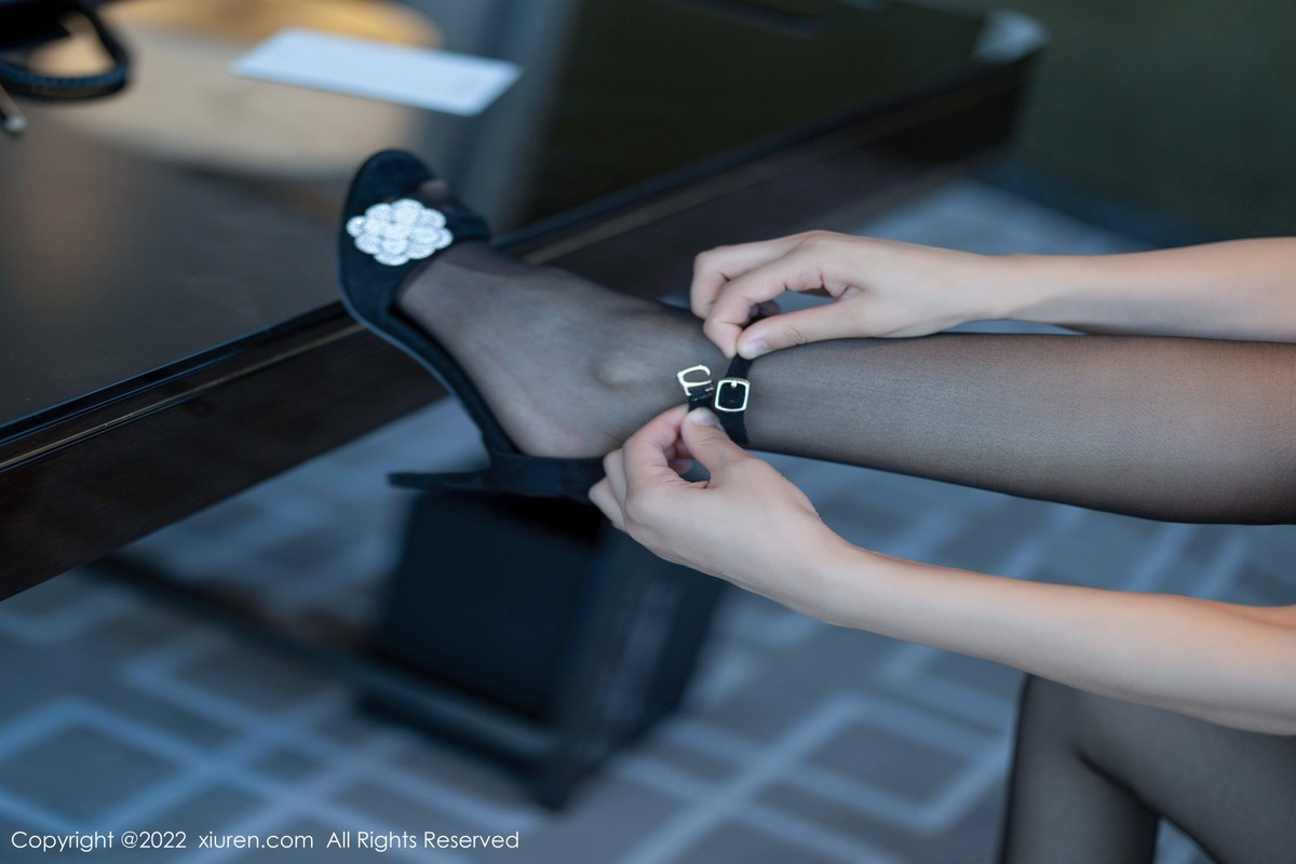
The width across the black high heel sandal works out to 68 mm.
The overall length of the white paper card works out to 163 mm.
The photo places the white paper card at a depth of 1176 mm.
